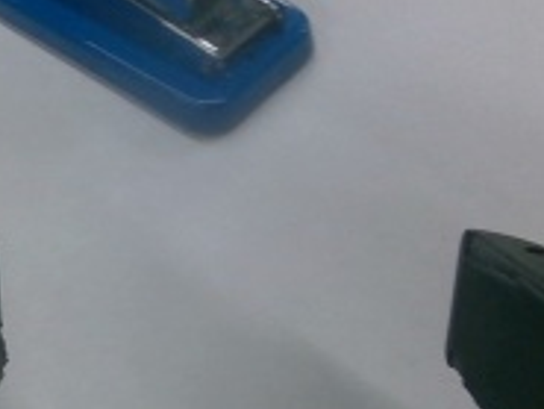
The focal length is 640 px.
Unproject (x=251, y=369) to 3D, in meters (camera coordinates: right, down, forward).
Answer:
(-0.005, 0.036, 0.141)

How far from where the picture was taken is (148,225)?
0.160m

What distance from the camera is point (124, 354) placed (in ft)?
0.461

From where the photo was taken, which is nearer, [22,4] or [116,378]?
[116,378]

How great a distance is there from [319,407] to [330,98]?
8.8cm

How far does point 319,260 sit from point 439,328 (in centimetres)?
3.0

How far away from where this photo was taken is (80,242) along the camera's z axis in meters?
0.156

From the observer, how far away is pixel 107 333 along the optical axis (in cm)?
14.3

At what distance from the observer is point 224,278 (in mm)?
153

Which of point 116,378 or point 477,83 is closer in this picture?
point 116,378

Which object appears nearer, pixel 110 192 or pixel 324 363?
pixel 324 363

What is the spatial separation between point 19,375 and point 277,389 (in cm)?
5.8

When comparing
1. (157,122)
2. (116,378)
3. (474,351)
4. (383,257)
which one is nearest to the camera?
(474,351)

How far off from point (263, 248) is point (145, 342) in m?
0.037

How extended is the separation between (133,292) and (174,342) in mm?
16

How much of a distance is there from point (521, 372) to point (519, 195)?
0.301 ft

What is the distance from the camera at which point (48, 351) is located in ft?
0.459

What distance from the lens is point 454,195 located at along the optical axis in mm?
169

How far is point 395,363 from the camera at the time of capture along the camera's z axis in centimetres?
14.3

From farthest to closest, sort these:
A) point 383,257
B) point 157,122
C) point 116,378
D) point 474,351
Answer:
point 157,122 > point 383,257 > point 116,378 > point 474,351

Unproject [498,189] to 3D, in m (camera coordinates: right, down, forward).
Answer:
(0.055, -0.003, 0.171)

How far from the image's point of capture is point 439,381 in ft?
0.464

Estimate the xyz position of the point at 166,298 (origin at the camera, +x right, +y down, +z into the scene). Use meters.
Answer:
(-0.025, 0.022, 0.149)
